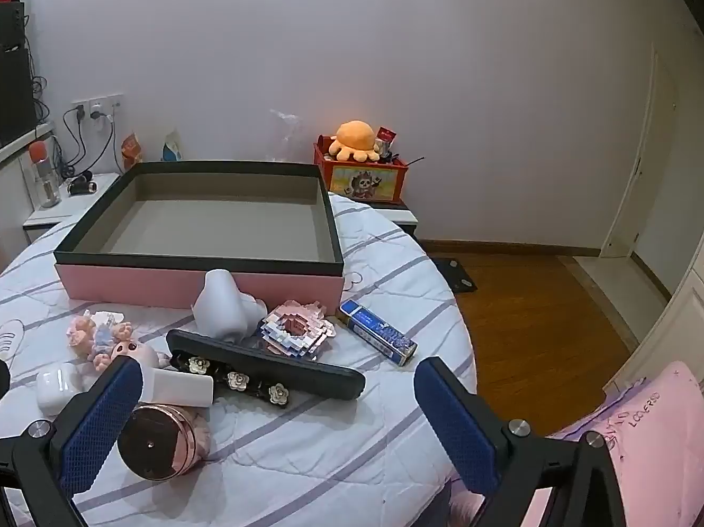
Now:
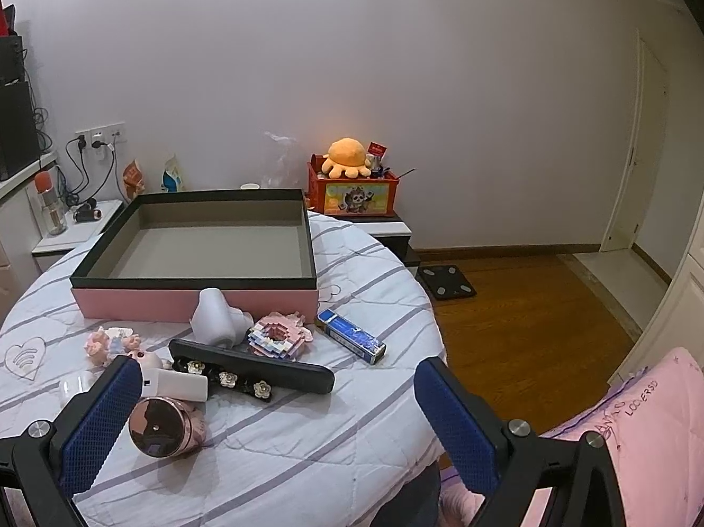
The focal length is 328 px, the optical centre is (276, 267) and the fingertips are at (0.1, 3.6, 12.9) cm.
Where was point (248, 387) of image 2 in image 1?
[261, 391]
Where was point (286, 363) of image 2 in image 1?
[307, 365]
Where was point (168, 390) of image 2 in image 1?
[166, 394]
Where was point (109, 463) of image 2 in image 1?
[105, 467]
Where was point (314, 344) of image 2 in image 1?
[336, 340]
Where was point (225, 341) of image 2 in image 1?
[234, 334]
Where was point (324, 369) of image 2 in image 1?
[352, 372]
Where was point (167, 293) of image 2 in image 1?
[166, 273]
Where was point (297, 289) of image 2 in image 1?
[318, 275]
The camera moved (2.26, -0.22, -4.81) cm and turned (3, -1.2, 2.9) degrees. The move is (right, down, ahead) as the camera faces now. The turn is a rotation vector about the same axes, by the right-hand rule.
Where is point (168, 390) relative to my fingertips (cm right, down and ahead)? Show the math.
Match in image 1: (166, 394)
Lens distortion: noticeable, but triangulation still works here
With the camera's turn undone = (166, 394) rotated by (-3, 1.2, -2.9) degrees = (178, 419)
Shift in y = 419 − 390 = 29 px
Pixels from centre = 419 − 267 = 152 px
Depth = (focal length × move down − pixels from centre × move ahead) / shift = (328 × (-0.22) − 152 × (-4.81)) / 29 = (-72.16 − (-731.12)) / 29 = 658.96 / 29 = 22.7 cm
Right of the camera ≈ -8.2 cm
Down from the camera ≈ 9.4 cm
Offset = (right, down, depth) − fingertips = (-8.2, 9.4, 22.7) − (0.1, 3.6, 12.9) = (-8.3, 5.8, 9.8) cm
Is that point where the fingertips would close? no
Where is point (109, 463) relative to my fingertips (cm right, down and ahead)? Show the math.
Match in image 1: (105, 467)
Lens distortion: too large to triangulate
Depth ≈ 20.7 cm
Right of the camera ≈ -13.7 cm
Down from the camera ≈ 16.1 cm
Offset = (right, down, depth) − fingertips = (-13.7, 16.1, 20.7) − (0.1, 3.6, 12.9) = (-13.8, 12.5, 7.8) cm
Is that point where the fingertips would close? no
